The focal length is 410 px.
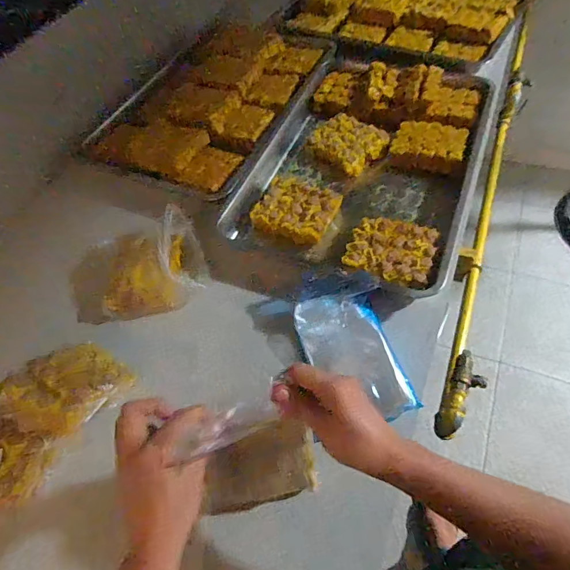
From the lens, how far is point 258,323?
65.4cm

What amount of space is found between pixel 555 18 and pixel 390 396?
5.860 ft

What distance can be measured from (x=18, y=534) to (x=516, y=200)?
91.55 inches

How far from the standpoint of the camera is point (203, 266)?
71.8 centimetres

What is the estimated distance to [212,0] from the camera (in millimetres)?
1084

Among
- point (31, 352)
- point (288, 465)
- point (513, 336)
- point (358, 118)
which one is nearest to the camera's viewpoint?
point (288, 465)

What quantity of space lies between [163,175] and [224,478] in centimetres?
56.9

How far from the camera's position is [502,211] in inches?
86.31

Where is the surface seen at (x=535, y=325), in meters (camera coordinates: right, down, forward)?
(1.056, 0.171, 1.744)

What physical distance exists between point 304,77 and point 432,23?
353 mm

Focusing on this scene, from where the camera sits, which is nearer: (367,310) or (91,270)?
(367,310)

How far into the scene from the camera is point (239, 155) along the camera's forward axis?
2.770 feet

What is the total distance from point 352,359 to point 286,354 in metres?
0.103

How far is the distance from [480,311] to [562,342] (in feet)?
1.173

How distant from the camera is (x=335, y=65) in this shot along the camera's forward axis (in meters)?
0.985

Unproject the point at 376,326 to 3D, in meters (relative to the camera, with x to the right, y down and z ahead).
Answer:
(0.132, 0.060, 0.598)

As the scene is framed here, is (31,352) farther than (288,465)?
Yes

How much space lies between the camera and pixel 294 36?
108.9cm

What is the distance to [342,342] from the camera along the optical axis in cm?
59.8

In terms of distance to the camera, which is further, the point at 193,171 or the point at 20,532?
the point at 193,171

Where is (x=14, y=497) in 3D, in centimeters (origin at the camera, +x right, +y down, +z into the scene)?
(-34.2, 26.9, 52.5)

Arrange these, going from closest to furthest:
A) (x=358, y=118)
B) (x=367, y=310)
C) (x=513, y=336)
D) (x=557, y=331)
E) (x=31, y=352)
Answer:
(x=367, y=310) → (x=31, y=352) → (x=358, y=118) → (x=557, y=331) → (x=513, y=336)

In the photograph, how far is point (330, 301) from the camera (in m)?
0.636
